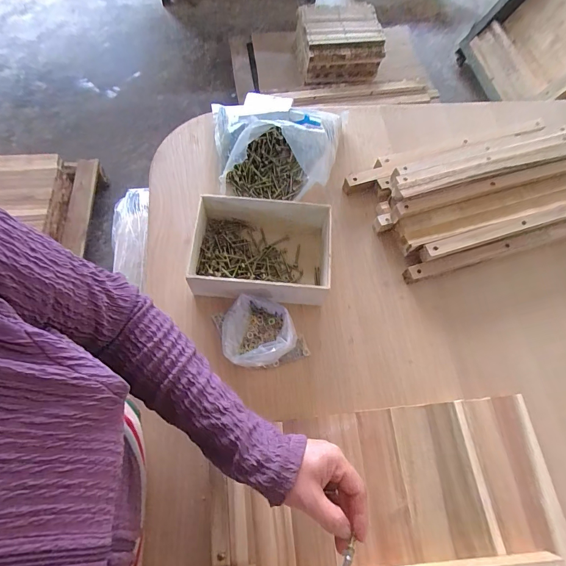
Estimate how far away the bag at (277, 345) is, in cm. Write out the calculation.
Edges: (221, 343), (305, 343)
Actual size ≈ 11.4 cm
Size in pixels = 305 - 221 = 84 px
Focal length ≈ 350 px
Depth = focal length × actual size / size in pixels = 350 × 11.4 / 84 = 47.5 cm
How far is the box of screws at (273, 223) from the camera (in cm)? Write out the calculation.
Edges: (191, 249), (331, 249)
Actual size ≈ 20.5 cm
Size in pixels = 331 - 191 = 140 px
Depth = focal length × actual size / size in pixels = 350 × 20.5 / 140 = 51.2 cm
